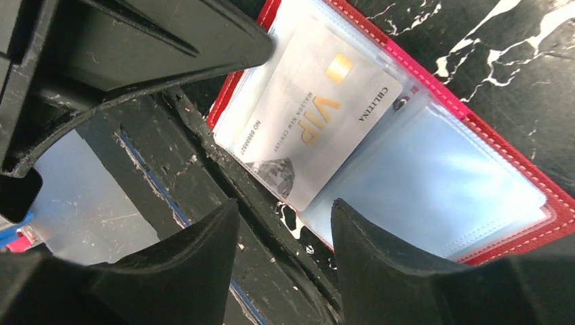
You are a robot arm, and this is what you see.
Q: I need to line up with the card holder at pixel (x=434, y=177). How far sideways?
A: Roughly 0.065 meters right.
